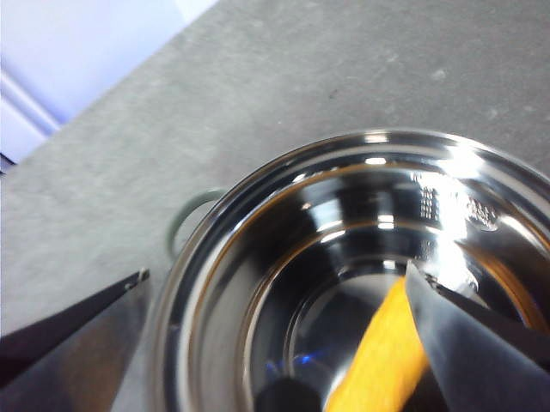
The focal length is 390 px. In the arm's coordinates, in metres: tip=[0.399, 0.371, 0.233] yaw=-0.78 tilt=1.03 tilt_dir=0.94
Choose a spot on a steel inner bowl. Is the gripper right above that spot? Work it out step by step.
Steel inner bowl: pixel (279, 279)
Where the gripper would land: (346, 397)
Gap right in the image ≈ -0.038 m
Gap up in the image ≈ 0.074 m
Image right, in the arm's axes = (cos(yaw), sin(yaw)) = (cos(-0.78), sin(-0.78)) = (0.711, -0.703)
Image up, in the arm's axes = (-sin(yaw), cos(yaw)) = (0.703, 0.711)
Move = gap right * image right + gap up * image up = -0.038 * (0.711, -0.703) + 0.074 * (0.703, 0.711) = (0.025, 0.079) m
New position = tip + move = (0.399, 0.371) + (0.025, 0.079) = (0.424, 0.450) m
Length of the move = sqrt(0.025^2 + 0.079^2) = 0.083 m
Lined up (within 0.02 m)? 0.083 >= 0.02, so no
